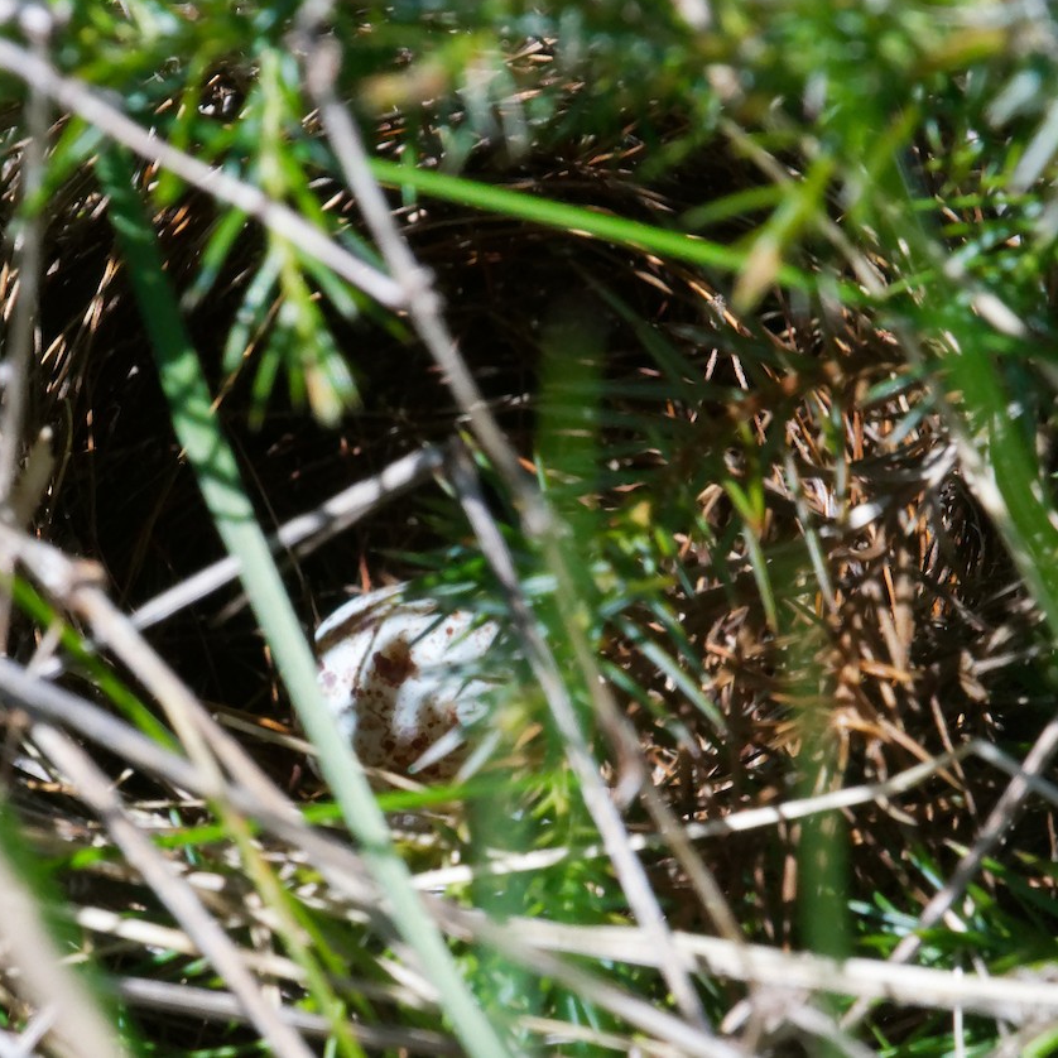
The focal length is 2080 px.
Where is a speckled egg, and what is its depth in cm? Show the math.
Position in the image: (403, 677)
Endpoints: (373, 590), (439, 778)
Size in the image = sqrt((439 - 373)^2 + (778 - 590)^2) = 199 px
Real size: about 1.6 cm
Distance from the camera = focal length * real size / size in the image = 2080 * 1.6 / 199 = 16.7 cm
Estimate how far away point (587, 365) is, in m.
0.18
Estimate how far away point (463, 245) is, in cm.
18.1
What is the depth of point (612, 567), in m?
0.12
